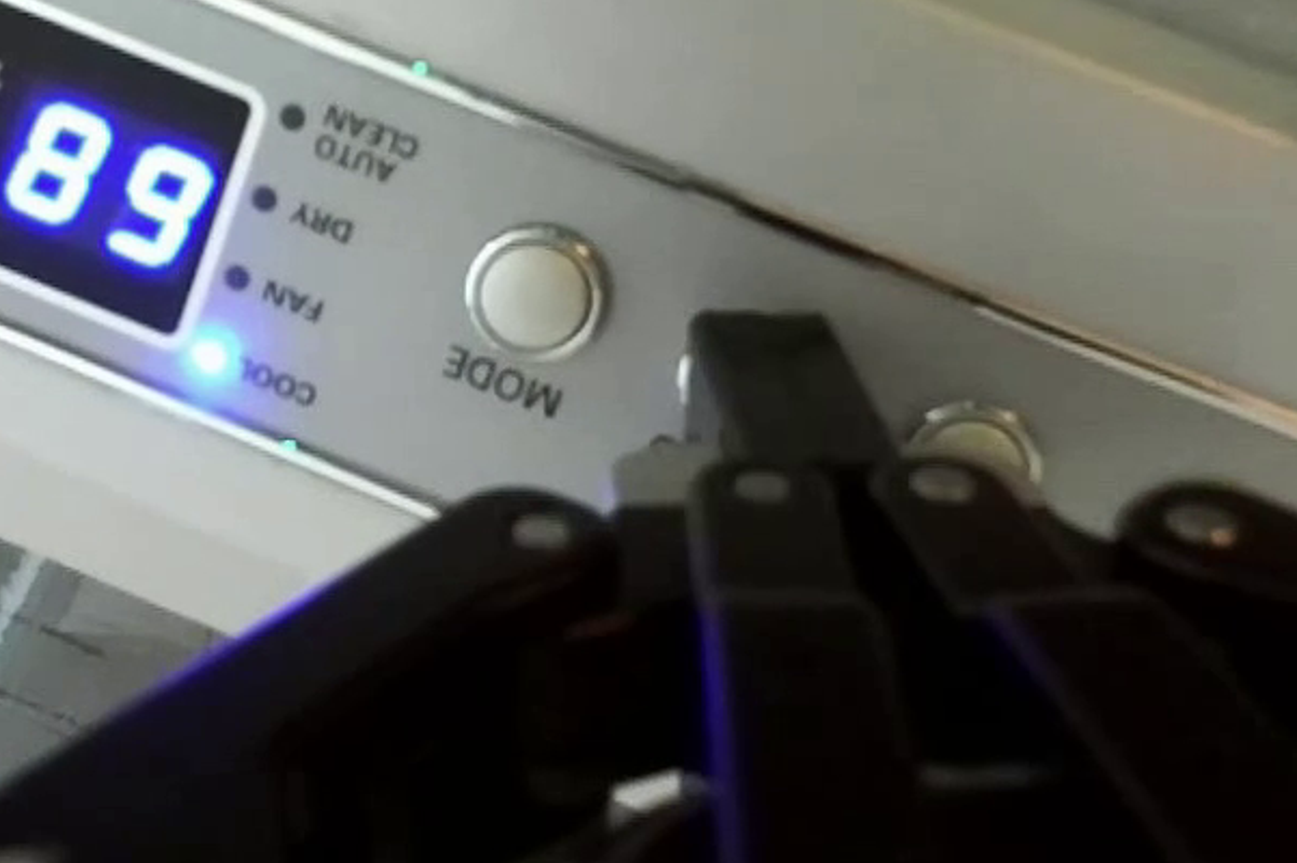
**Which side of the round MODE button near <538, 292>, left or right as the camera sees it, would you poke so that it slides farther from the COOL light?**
Left

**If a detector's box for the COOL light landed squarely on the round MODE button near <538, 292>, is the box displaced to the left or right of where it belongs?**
Right

